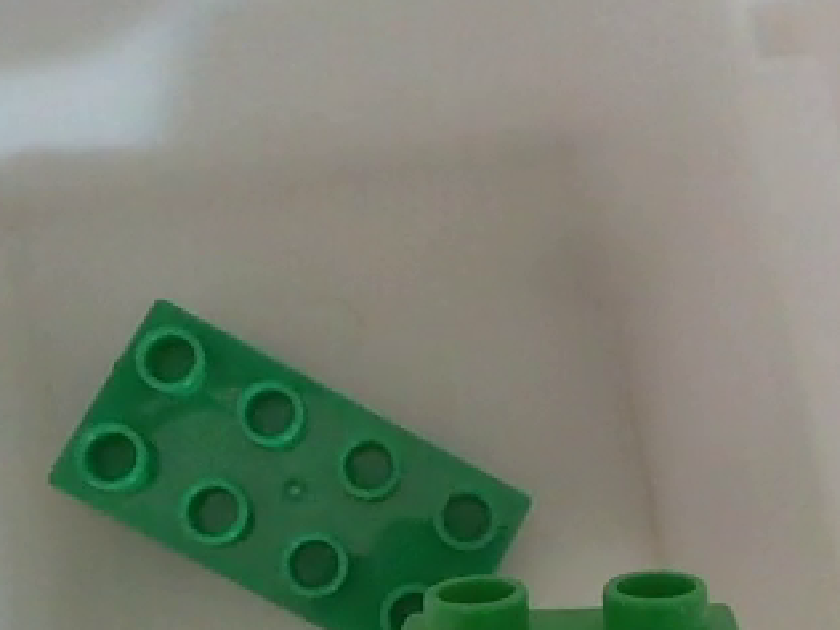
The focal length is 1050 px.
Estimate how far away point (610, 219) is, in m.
0.179
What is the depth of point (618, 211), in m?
0.172
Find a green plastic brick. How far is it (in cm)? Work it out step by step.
Location: (213, 447)
Opposite edges: (240, 582), (339, 397)
Size in the image = sqrt((339 - 240)^2 + (582 - 397)^2) = 210 px
True size: about 3.0 cm
Depth = focal length * true size / size in the image = 1050 * 3.0 / 210 = 15.0 cm
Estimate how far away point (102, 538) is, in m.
0.164
